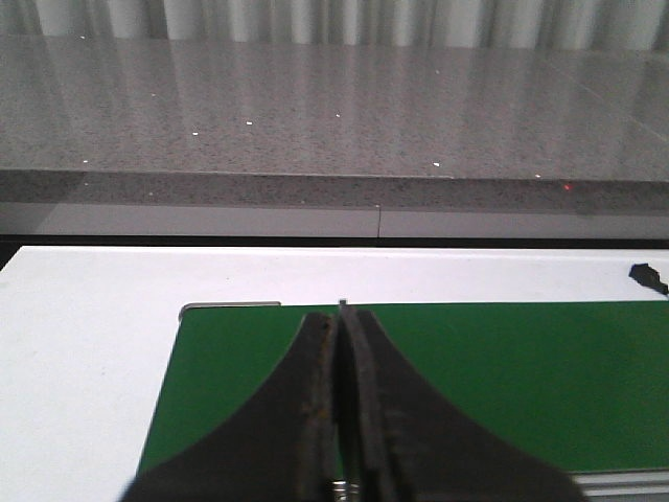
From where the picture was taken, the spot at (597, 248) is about 627 mm away.
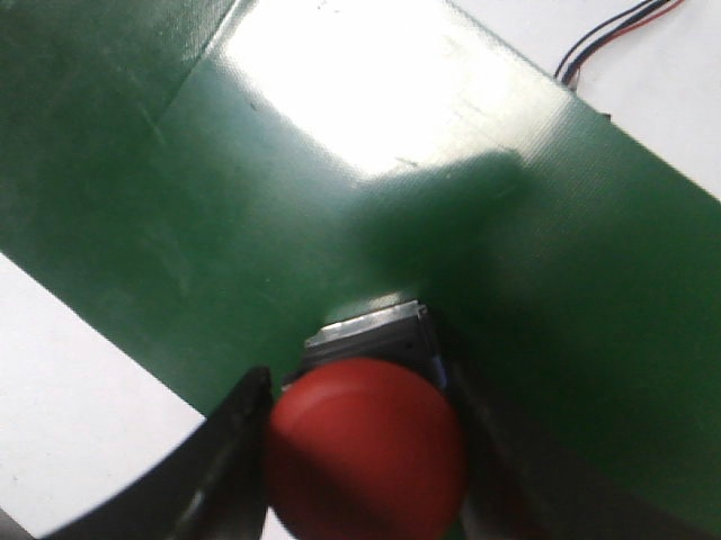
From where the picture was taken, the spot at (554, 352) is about 166 mm away.
